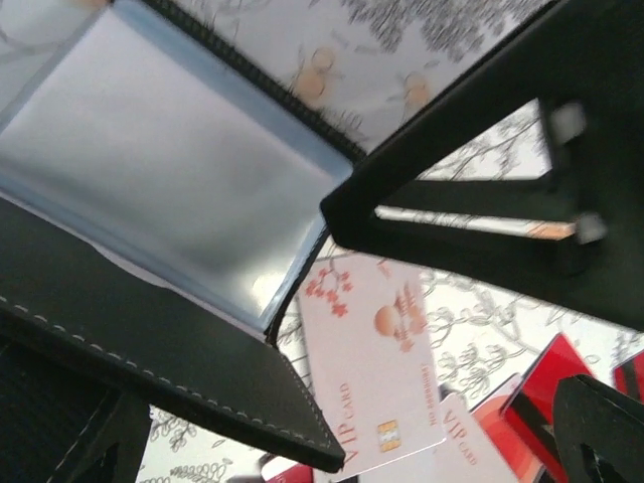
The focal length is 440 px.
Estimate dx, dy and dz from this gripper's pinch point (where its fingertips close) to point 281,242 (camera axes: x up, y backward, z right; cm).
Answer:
(3.4, -6.7, -2.2)

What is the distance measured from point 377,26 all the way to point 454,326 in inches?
5.21

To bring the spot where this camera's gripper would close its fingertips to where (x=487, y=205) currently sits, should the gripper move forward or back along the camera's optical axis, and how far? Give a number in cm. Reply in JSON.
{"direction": "forward", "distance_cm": 4.0}

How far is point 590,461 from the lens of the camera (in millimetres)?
79

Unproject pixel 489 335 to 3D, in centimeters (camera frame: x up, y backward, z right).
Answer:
(-4.4, -20.0, 7.8)

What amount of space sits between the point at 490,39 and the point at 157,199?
0.522 feet

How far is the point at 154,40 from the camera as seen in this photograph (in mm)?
146

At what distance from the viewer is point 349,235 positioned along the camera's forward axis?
11.7cm

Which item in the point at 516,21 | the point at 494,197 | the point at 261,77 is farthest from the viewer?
the point at 516,21

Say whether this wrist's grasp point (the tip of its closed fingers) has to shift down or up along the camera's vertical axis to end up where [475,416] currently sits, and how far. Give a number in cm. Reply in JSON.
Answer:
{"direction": "down", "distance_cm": 4.7}

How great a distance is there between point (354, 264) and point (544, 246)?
0.296 ft

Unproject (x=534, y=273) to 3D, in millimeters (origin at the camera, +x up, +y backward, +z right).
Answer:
(-7, -91, 46)

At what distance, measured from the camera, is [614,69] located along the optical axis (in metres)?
0.065

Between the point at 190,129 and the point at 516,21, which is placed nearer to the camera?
the point at 190,129

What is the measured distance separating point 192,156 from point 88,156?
3.2 cm

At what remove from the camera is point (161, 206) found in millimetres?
148

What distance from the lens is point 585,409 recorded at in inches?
3.14

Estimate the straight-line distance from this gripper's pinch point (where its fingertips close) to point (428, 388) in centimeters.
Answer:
10.2

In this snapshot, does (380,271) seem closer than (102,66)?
No

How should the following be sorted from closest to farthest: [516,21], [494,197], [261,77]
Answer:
[494,197] < [261,77] < [516,21]

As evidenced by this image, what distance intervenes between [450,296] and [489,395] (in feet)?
0.177

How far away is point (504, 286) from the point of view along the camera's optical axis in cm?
9.7

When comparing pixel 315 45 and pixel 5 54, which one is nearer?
pixel 5 54

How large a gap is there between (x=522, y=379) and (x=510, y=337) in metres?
0.023

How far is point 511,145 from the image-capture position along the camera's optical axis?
0.199 m

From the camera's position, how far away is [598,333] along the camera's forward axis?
0.729 feet

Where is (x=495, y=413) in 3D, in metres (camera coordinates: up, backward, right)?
(-0.081, -0.202, 0.082)
